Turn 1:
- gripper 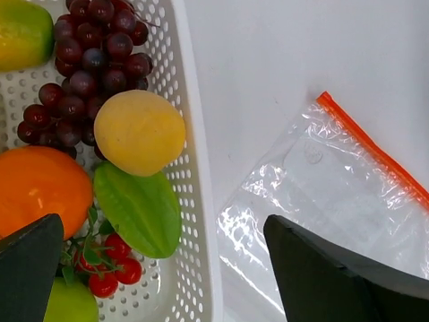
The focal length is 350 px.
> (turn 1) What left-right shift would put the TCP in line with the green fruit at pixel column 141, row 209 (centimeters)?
left by 2.1
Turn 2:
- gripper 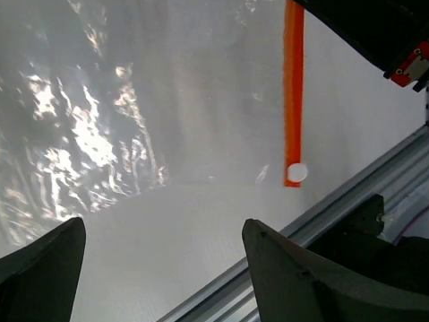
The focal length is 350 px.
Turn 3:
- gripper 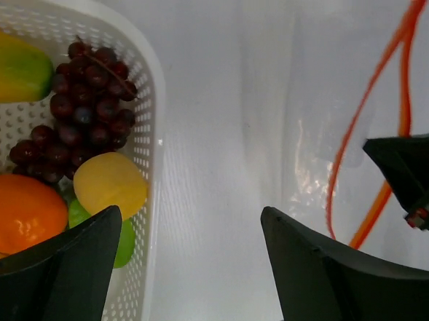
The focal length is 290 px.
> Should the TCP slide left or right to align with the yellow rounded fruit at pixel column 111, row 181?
left
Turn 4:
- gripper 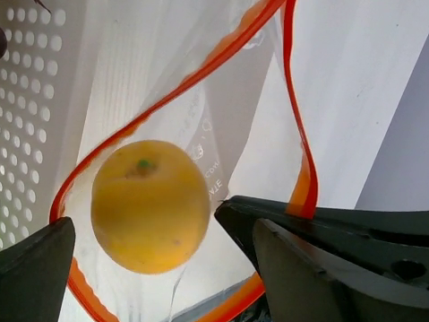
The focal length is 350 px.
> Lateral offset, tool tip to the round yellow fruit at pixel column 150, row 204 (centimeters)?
left by 0.6
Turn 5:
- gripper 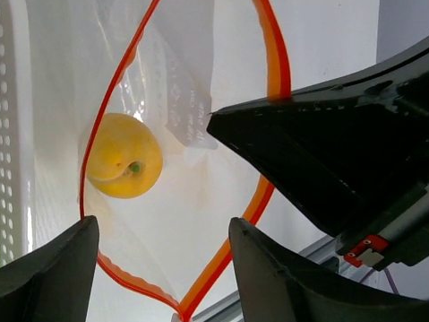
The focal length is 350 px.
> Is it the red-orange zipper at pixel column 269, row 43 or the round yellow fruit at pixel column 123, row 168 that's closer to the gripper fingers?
red-orange zipper
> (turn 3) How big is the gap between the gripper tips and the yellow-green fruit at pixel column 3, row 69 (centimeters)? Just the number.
20.8
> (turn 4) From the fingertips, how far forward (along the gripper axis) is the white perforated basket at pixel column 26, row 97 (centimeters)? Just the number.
7.2
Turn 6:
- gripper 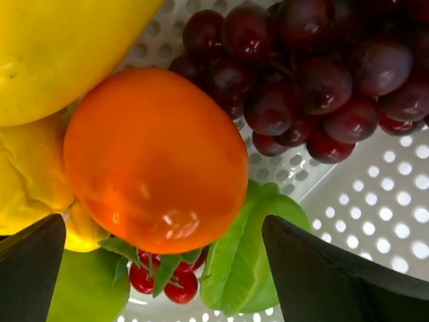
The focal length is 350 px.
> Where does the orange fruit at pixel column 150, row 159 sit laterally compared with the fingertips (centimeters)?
left by 0.6
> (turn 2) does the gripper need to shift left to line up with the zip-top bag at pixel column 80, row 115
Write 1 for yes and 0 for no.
1
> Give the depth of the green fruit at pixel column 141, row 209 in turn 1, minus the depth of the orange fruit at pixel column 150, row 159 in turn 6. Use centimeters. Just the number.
13.9
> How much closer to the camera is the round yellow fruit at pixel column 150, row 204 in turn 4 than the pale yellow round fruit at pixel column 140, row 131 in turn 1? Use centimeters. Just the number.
8.7
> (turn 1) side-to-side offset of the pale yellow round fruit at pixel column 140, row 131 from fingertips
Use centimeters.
left by 1.9
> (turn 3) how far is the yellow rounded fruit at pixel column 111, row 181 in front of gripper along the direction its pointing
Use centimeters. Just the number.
7.3
